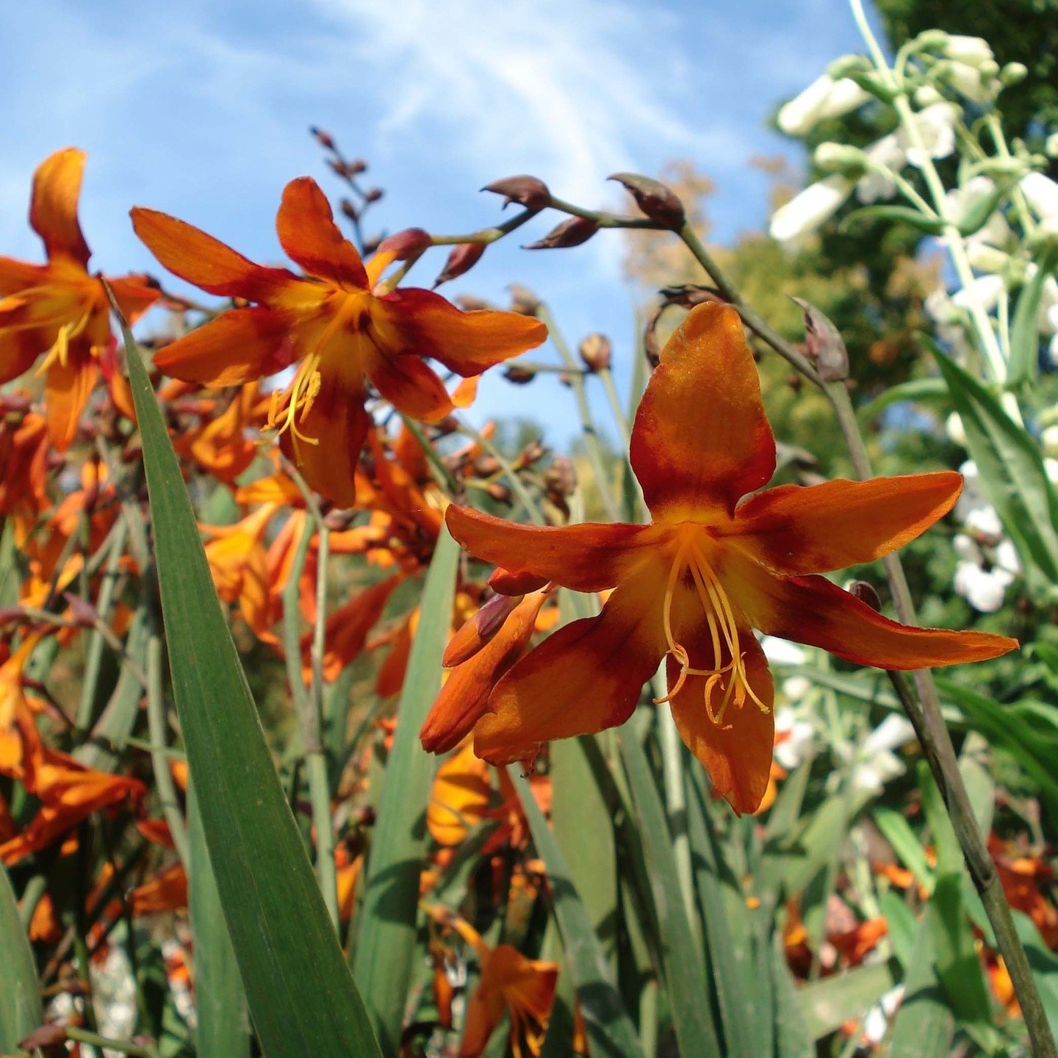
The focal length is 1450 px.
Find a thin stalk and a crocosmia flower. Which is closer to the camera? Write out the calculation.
Thin stalk: pixel (314, 692), depth ≈ 25.2 cm
Crocosmia flower: pixel (709, 576), depth ≈ 20.9 cm
Comparison: 20.9 < 25.2
Closer: crocosmia flower
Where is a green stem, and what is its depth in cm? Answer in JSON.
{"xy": [160, 750], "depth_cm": 26.3}
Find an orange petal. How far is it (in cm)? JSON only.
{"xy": [853, 624], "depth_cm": 19.2}
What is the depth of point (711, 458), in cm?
18.9
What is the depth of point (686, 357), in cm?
18.0
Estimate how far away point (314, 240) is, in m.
0.217
